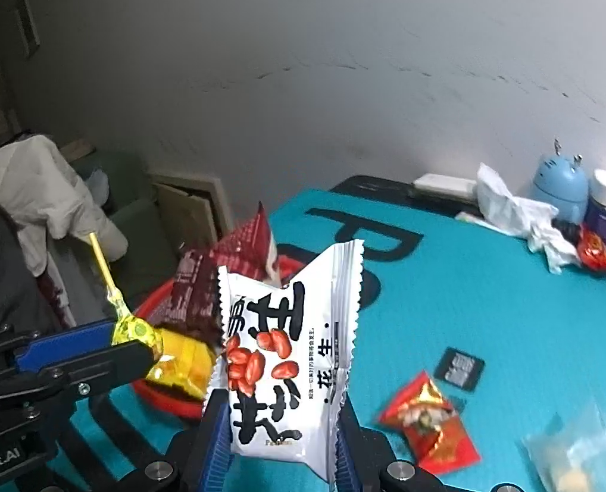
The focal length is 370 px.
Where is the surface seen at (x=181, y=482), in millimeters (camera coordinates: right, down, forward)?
(-27, 52, 66)

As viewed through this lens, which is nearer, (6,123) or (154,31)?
(154,31)

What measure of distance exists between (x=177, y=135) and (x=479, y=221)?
856 millimetres

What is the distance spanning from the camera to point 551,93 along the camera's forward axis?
0.386m

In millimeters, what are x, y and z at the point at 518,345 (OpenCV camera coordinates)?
(200, 83, 285)

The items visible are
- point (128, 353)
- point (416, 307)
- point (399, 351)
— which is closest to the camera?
point (128, 353)

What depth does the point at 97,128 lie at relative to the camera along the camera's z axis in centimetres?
133.9

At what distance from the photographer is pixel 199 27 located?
72.2 cm

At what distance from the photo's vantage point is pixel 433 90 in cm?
50.6

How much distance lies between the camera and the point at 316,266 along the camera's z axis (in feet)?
0.374

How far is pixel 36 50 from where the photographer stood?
1401 millimetres

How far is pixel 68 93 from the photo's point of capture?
1.378 metres

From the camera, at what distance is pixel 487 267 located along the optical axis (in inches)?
14.98

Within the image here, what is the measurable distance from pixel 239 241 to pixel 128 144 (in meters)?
1.201

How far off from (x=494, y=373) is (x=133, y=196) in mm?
1187

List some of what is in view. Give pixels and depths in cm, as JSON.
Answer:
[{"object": "small red packet", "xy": [431, 422], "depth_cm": 21.4}, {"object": "white peanut packet", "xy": [288, 357], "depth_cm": 10.8}, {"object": "turquoise-covered worktop", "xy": [556, 315], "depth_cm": 30.4}]

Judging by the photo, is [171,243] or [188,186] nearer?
[188,186]

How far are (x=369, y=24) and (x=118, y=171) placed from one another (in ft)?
3.178
